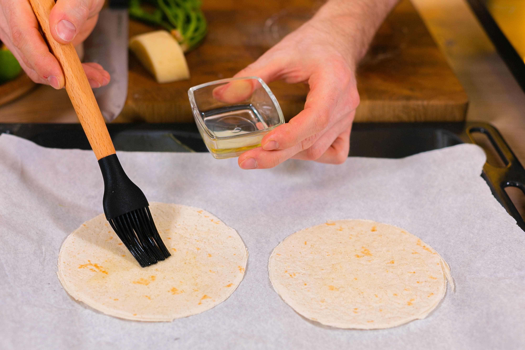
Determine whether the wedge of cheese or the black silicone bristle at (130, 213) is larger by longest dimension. the black silicone bristle
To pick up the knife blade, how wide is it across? 46 mm
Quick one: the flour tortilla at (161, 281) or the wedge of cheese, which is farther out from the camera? the wedge of cheese
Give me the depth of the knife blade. 733 mm
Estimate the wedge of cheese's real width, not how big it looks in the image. 42 mm
